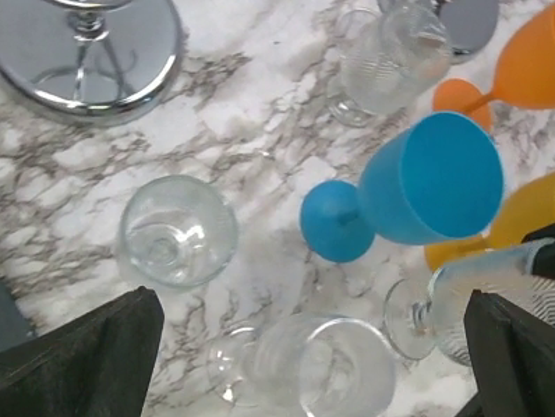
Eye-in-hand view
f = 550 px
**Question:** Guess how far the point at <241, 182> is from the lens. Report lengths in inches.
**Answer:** Depth: 18.5 inches.

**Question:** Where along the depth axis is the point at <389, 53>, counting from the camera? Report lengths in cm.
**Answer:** Roughly 40.8 centimeters.

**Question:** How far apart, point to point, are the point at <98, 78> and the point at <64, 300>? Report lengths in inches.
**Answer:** Around 6.5 inches.

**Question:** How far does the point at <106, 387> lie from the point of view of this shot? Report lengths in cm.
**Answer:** It's about 12.0 centimeters away.

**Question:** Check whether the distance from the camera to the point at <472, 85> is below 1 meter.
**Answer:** Yes.

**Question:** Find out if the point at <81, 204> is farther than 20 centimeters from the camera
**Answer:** Yes.

